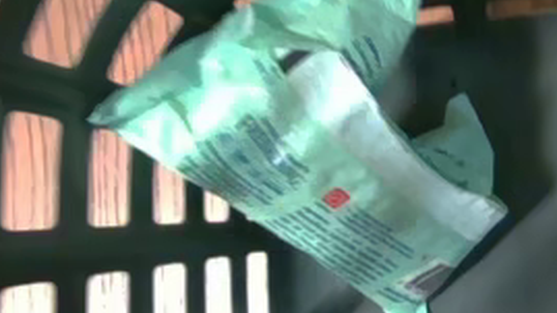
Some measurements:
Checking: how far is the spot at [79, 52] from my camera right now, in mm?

139 millimetres

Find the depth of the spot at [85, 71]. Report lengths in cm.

14.1 centimetres

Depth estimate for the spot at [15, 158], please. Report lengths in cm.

13.0 centimetres

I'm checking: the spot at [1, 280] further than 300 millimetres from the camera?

No

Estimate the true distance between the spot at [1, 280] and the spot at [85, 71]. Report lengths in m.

0.043 metres

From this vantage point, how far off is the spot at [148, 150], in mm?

151 millimetres

